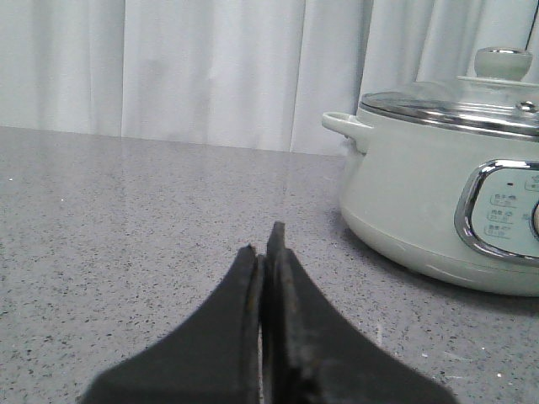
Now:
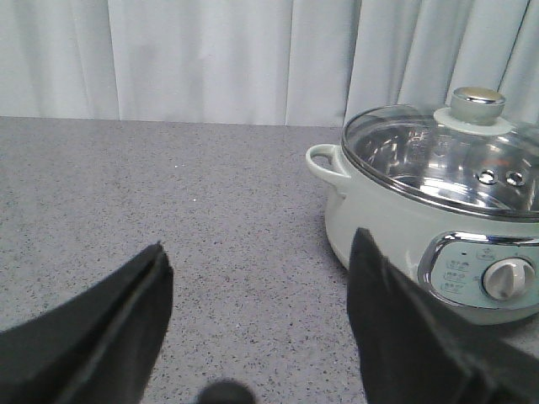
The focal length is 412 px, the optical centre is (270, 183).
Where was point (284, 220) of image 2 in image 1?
[292, 212]
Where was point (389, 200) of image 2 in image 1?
[421, 137]
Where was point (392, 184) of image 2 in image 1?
[423, 117]
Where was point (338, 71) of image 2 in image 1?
[345, 99]
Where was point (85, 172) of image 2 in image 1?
[79, 166]
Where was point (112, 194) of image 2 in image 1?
[106, 182]
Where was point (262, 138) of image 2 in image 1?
[266, 158]
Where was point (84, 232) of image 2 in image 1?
[70, 206]
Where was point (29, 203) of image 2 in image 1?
[14, 182]
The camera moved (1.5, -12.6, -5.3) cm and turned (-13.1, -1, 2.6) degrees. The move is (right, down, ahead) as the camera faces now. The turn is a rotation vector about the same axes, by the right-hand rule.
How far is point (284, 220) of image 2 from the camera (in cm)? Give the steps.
Same point in image 1: (292, 212)
Lens distortion: small
With the camera's turn undone = (292, 212) rotated by (13.1, 1, -2.6) degrees = (299, 116)
Shift in y = 116 - 220 = -104 px
Pixels from centre = 116 - 183 = -67 px
Depth = (focal length × move down - pixels from centre × move ahead) / shift = (412 × (-12.6) - (-67) × (-5.3)) / (-104) = (-5191.2 - 355.1) / (-104) = -5546.3 / (-104) = 53.3 cm
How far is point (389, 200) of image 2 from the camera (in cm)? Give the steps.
Same point in image 1: (421, 137)
Lens distortion: small
With the camera's turn undone = (421, 137) rotated by (13.1, 1, -2.6) degrees = (433, 29)
Shift in y = 29 - 200 = -171 px
Pixels from centre = 29 - 183 = -154 px
Depth = (focal length × move down - pixels from centre × move ahead) / shift = (412 × (-12.6) - (-154) × (-5.3)) / (-171) = (-5191.2 - 816.2) / (-171) = -6007.4 / (-171) = 35.1 cm
